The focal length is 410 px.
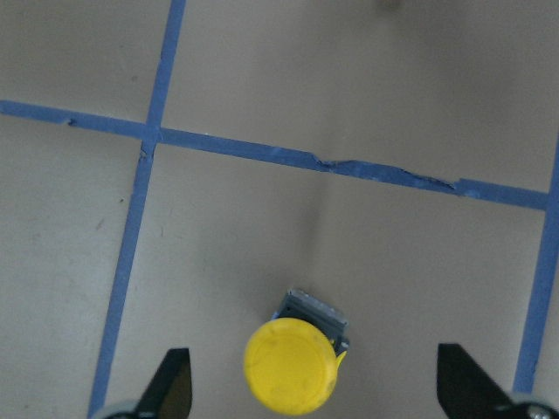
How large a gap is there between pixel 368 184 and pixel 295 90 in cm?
7.2

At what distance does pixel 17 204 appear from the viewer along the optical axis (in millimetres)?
272

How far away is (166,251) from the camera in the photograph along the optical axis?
0.253m

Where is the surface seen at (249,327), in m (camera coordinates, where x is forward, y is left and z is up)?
(0.242, 0.019, -0.070)

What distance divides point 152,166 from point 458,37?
198 millimetres

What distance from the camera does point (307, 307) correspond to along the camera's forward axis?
8.36 inches

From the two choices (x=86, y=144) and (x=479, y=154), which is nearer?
(x=479, y=154)

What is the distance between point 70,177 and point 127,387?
0.456 ft

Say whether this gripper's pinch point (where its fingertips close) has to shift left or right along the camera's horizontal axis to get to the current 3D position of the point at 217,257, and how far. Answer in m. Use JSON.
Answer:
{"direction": "left", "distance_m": 0.051}

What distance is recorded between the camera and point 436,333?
0.224m

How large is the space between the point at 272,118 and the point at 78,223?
0.143 meters

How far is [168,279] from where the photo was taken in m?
0.252

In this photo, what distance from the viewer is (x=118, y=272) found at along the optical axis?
0.257 metres

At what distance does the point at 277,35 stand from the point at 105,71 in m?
0.116

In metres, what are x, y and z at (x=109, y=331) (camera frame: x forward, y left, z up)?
(0.256, 0.108, -0.077)

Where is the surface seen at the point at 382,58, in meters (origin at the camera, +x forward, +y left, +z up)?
(0.238, -0.059, 0.088)

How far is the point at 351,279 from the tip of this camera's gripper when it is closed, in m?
0.081

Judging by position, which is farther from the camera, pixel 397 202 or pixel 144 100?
pixel 144 100

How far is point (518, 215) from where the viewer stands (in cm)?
22.1

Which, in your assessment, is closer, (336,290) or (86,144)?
(336,290)

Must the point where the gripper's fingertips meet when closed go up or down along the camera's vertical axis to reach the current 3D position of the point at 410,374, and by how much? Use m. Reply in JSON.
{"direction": "down", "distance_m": 0.034}

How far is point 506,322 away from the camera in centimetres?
21.9

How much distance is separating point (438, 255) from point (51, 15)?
29.5 centimetres

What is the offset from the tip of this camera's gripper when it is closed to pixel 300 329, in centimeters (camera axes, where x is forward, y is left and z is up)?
(0.1, 0.4, 1.0)

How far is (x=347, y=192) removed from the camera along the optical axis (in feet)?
0.777
